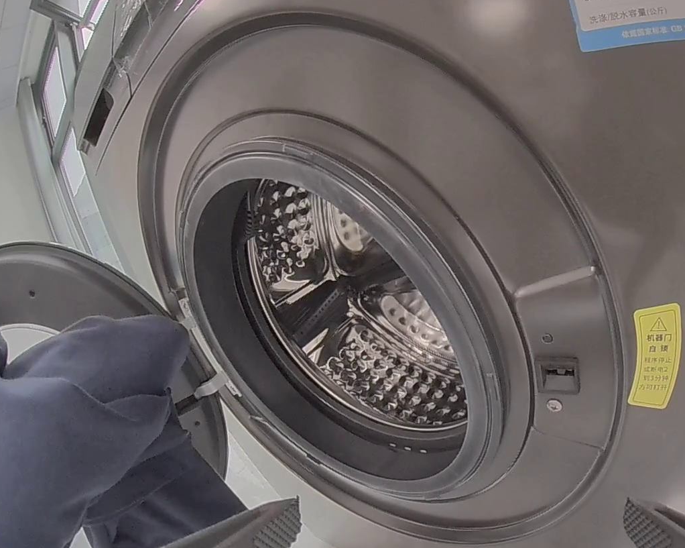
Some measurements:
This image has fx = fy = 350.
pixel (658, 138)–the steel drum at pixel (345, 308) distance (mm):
576
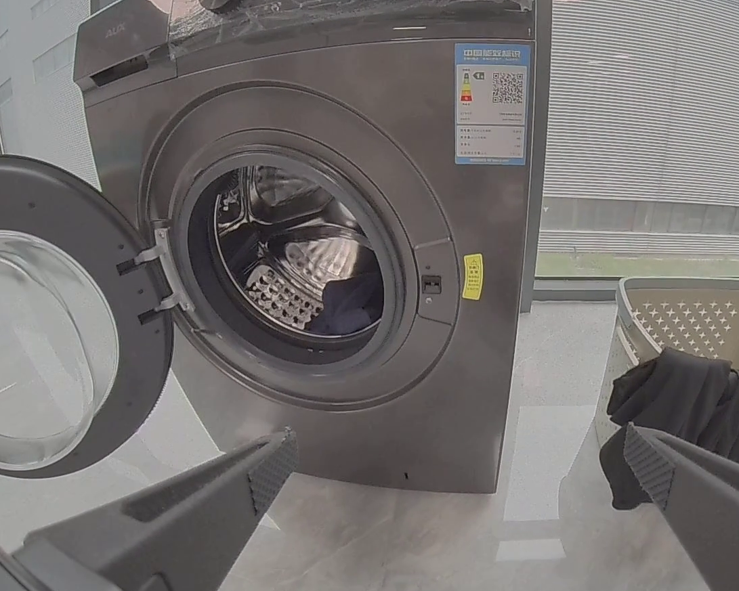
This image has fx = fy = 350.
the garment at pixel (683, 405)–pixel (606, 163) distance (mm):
869
